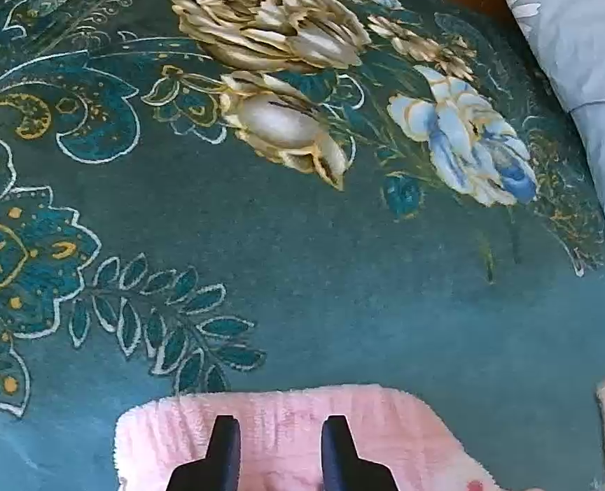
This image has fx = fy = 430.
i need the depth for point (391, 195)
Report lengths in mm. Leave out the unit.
332

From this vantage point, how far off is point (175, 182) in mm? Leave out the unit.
260

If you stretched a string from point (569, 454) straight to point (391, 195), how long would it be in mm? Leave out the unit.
257

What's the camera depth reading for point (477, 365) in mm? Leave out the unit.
277

